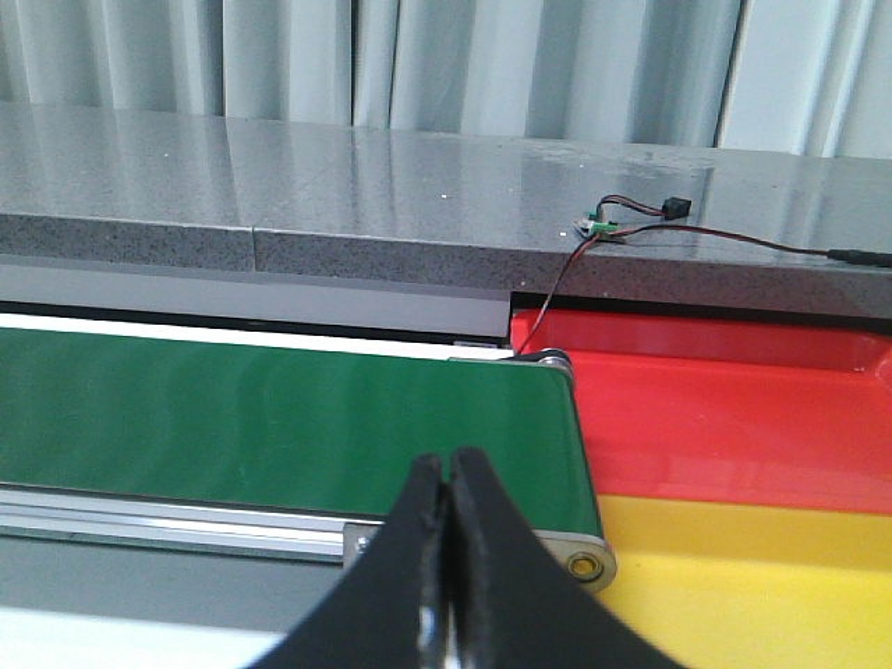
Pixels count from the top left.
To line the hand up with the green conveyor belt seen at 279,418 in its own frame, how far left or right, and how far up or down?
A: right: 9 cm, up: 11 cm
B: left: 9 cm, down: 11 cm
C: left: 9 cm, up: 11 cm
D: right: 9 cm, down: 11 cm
B
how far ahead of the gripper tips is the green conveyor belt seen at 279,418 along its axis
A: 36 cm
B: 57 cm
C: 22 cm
C
